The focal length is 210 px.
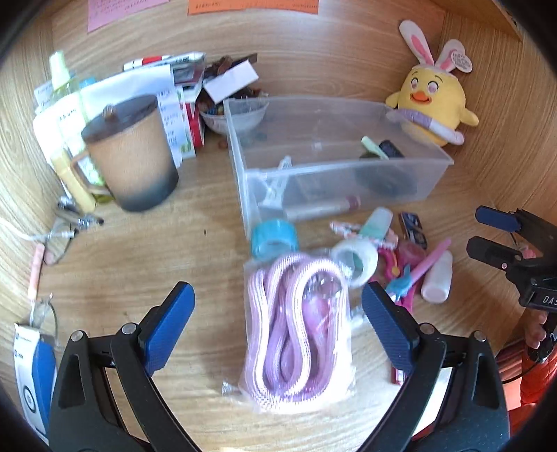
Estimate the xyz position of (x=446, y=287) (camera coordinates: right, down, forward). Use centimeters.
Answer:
(15.1, 5.6, 14.2)

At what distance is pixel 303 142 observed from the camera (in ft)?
1.010

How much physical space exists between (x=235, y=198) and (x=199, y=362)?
0.171m

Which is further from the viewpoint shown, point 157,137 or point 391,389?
point 157,137

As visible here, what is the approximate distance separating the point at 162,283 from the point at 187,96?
217 millimetres

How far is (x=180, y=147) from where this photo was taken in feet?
0.864

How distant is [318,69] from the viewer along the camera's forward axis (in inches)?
12.23

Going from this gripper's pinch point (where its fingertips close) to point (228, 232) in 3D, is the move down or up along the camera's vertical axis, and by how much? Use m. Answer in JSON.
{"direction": "up", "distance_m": 0.027}

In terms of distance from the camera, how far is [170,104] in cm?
20.5

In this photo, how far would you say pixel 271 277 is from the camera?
0.149 meters

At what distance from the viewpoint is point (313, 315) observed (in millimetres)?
137

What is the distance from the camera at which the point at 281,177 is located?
0.149 meters

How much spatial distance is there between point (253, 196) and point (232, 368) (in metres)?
0.131

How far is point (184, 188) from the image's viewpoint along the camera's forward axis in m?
0.241

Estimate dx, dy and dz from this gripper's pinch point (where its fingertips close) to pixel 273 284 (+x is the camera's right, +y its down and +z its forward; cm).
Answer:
(-0.3, 0.7, 1.5)

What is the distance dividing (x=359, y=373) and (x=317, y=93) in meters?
0.431

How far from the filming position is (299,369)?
0.371ft

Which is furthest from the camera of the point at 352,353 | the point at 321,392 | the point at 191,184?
the point at 191,184

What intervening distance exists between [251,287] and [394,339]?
100mm

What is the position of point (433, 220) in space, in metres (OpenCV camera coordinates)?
(0.204, -0.005, 0.227)

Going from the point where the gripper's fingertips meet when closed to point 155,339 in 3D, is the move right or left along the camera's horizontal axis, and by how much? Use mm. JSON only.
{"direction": "left", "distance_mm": 46}

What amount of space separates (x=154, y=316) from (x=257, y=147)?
0.268 metres

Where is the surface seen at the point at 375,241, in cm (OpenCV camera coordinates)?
(8.7, 1.4, 17.8)

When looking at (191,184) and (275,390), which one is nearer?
(275,390)

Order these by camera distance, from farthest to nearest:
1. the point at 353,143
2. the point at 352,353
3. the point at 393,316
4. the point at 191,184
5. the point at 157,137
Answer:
the point at 353,143 → the point at 191,184 → the point at 157,137 → the point at 352,353 → the point at 393,316

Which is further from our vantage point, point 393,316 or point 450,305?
point 450,305

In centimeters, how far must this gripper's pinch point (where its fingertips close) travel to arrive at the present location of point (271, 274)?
2.1
